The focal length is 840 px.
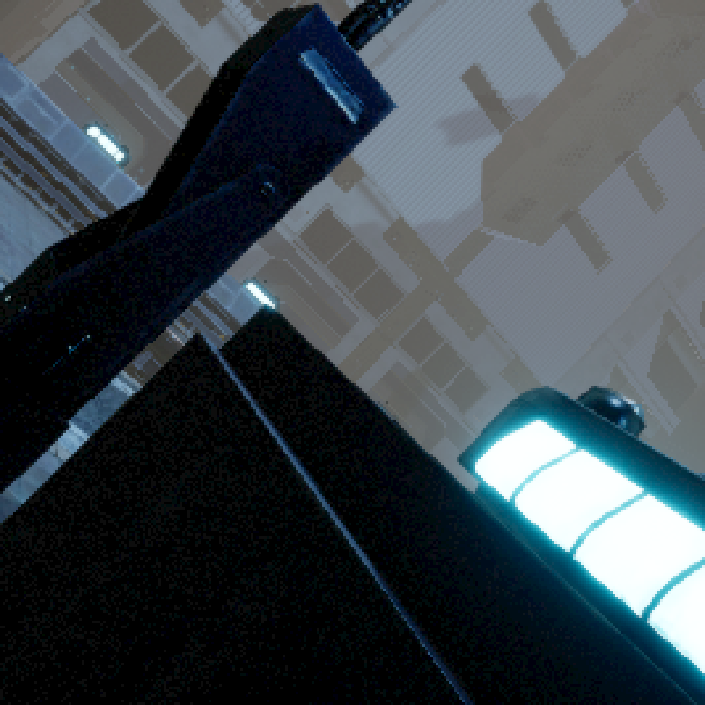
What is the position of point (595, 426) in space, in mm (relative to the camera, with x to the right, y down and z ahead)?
(715, 214, 2406)

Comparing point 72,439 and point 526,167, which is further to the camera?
point 526,167

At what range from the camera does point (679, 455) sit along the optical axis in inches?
2731

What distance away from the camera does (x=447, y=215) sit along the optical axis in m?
53.1

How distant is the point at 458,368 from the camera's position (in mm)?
57160

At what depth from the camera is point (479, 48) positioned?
166 ft

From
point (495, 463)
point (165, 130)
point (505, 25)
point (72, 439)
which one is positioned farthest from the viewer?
point (505, 25)

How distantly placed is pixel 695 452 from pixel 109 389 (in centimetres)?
6693

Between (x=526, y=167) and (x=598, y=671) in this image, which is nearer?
(x=598, y=671)

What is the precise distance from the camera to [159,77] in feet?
148

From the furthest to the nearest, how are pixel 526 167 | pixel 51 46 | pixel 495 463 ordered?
pixel 526 167
pixel 51 46
pixel 495 463

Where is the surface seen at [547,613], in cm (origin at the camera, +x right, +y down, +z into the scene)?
(50, 65, 209)

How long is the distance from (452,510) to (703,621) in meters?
0.94

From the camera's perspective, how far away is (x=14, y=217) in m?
16.2

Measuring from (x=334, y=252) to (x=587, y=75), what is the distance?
39.8m

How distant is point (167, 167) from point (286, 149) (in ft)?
2.29

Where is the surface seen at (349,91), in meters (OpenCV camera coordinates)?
(0.00, -1.15, 3.71)

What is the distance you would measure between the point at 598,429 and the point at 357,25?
8.30 ft

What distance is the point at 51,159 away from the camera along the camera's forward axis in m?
20.6

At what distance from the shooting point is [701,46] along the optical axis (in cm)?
5988

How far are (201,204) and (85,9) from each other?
145ft

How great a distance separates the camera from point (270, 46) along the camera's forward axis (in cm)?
357
